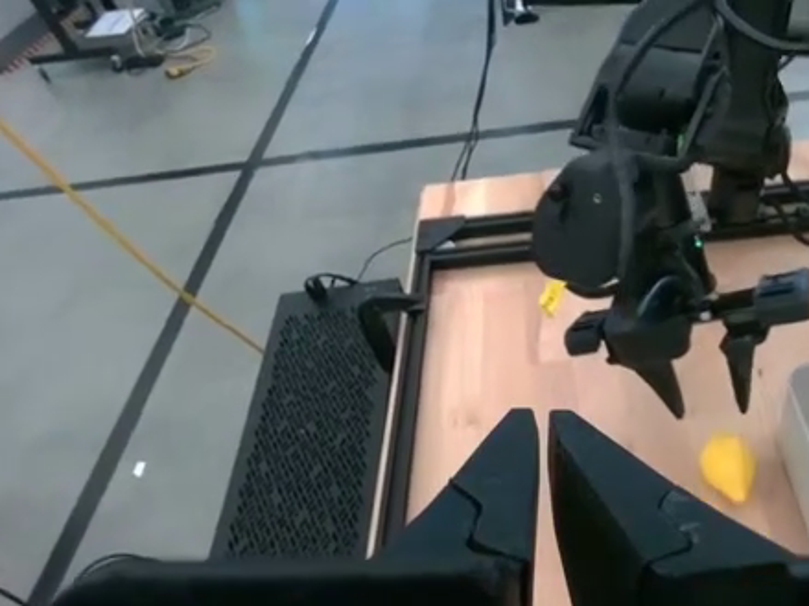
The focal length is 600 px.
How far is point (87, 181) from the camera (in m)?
2.786
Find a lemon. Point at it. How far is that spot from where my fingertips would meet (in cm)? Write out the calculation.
Where the fingertips would meet: at (546, 442), depth ≈ 11.0 cm
Lemon: at (728, 466), depth ≈ 47.5 cm
Ahead = object depth - fingertip depth = 47.5 - 11.0 = 36.5 cm
Right of the fingertips ≈ 18.0 cm
Down from the fingertips ≈ 8.4 cm
Straight-line distance = √(ahead² + right² + down²) = √(36.5² + 18.0² + 8.4²) = 41.6 cm
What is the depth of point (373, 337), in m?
0.689
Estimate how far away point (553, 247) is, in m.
0.367
